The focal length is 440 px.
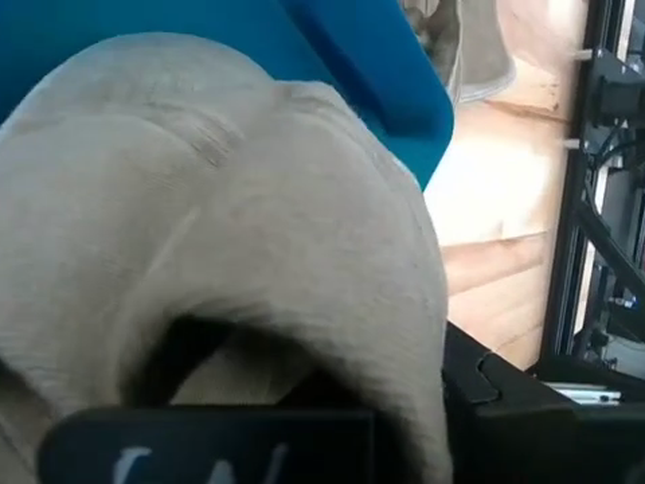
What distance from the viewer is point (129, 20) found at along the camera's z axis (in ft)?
0.65

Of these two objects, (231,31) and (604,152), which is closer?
(231,31)

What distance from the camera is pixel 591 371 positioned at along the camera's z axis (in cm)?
56.6

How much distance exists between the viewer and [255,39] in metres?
0.24

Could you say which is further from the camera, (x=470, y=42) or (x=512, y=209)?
(x=512, y=209)

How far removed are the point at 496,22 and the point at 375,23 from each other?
21.1cm

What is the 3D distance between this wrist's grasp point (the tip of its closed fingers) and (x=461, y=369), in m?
0.04

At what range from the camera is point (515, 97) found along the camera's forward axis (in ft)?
1.42

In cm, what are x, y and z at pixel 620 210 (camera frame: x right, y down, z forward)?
(273.9, -29.1, 375.6)

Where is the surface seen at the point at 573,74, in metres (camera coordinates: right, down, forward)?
(0.315, -0.210, 0.518)

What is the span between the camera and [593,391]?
21.31 inches

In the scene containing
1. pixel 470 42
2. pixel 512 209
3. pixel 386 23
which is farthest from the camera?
pixel 512 209

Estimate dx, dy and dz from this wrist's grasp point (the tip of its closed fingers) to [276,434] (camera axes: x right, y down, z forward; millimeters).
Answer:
(-23, -5, -73)

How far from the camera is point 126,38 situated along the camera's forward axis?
0.641ft

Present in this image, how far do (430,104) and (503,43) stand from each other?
0.583 ft

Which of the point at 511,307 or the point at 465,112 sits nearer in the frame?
the point at 465,112

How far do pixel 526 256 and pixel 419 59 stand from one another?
0.37 meters

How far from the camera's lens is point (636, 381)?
530 millimetres

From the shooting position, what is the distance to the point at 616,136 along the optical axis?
0.54 m

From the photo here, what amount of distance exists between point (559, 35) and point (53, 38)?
50.7 cm

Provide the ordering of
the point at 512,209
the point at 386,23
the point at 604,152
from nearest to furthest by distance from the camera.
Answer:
1. the point at 386,23
2. the point at 512,209
3. the point at 604,152

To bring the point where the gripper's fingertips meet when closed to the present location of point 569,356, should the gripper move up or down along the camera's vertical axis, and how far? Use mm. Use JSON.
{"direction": "down", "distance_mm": 147}

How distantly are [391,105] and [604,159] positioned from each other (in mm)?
444

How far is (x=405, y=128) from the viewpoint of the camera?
0.27 metres

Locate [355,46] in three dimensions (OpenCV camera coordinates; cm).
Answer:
(1.9, -10.9, 24.3)

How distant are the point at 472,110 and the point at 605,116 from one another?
0.886ft

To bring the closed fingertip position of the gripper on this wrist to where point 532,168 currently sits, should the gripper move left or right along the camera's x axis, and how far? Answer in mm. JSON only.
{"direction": "right", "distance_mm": 228}
